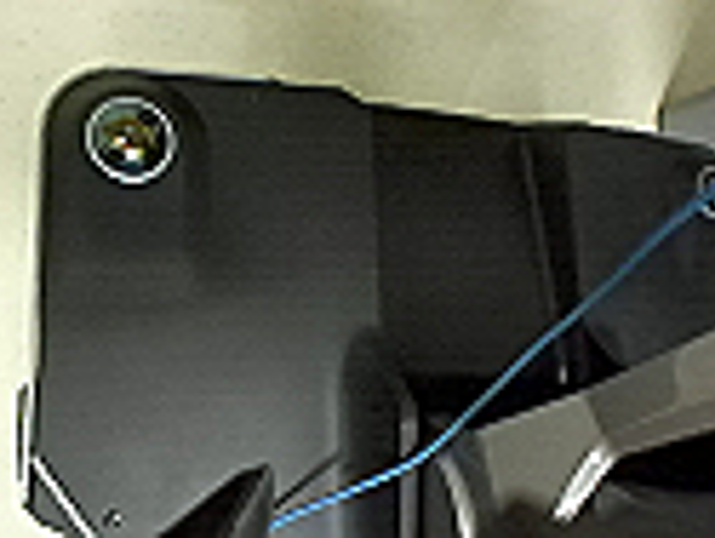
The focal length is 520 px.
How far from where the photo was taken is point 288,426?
34.3 centimetres

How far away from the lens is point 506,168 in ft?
1.63

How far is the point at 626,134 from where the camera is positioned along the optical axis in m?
0.50

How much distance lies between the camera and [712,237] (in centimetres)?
52.8

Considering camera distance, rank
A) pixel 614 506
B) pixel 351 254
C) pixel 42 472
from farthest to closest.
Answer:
pixel 351 254 → pixel 42 472 → pixel 614 506

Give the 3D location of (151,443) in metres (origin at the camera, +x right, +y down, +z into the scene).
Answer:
(-0.129, 0.109, 0.322)

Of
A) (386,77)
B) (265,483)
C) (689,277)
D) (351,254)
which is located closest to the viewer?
(265,483)

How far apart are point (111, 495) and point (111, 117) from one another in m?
0.23

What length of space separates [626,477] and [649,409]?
0.05m

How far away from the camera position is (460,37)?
766mm

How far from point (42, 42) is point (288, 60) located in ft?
0.91

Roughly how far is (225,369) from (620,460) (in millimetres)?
231

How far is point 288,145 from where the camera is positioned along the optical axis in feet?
1.21

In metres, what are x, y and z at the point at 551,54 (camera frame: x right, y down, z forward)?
(0.307, -0.341, 0.827)

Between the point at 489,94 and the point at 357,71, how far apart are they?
21.4 cm

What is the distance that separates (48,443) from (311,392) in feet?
0.52

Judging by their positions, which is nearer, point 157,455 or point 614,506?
point 614,506

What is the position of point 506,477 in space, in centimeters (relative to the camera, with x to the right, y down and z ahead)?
(8.0, 11.2, 28.0)

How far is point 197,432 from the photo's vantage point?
0.33m

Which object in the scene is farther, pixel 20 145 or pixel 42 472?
pixel 20 145

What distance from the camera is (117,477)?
1.029ft

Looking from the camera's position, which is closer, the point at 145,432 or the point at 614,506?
the point at 614,506

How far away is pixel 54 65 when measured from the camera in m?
0.56
